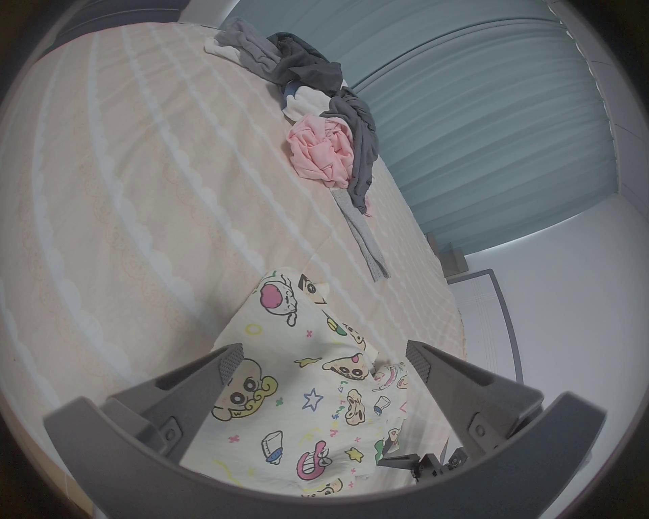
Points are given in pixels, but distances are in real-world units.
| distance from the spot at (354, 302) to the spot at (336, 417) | 178 millimeters |
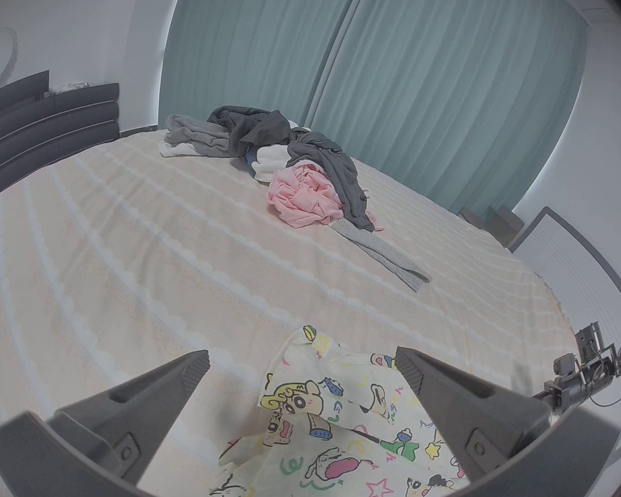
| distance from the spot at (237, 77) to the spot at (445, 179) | 1738 millimeters |
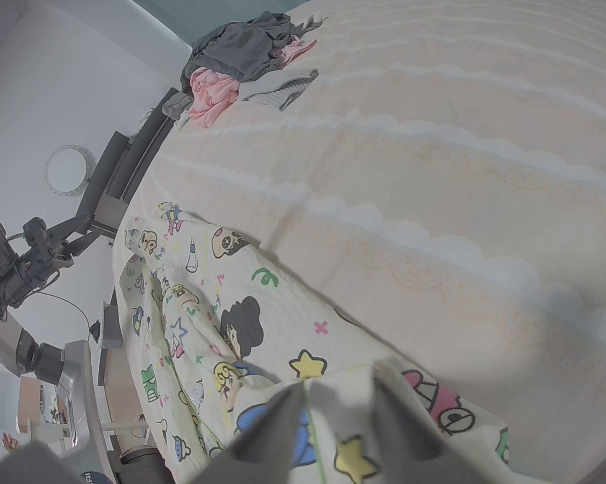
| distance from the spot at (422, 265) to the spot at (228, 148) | 307 millimeters |
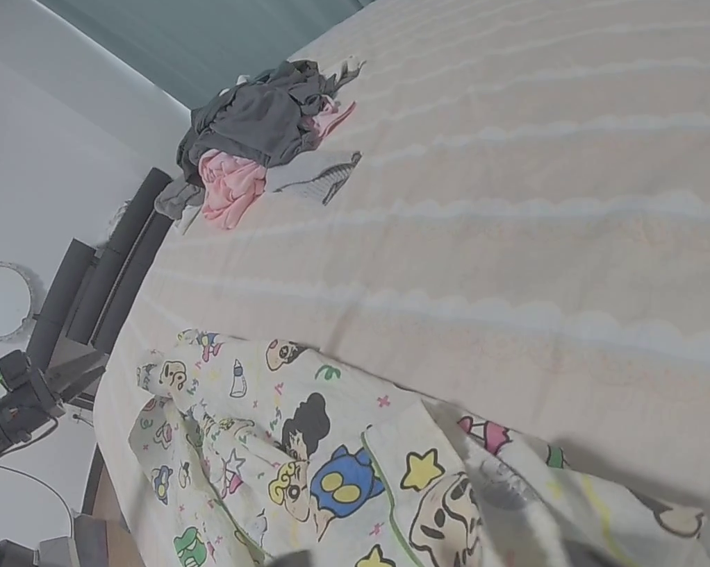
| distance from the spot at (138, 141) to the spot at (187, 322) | 2290 millimeters |
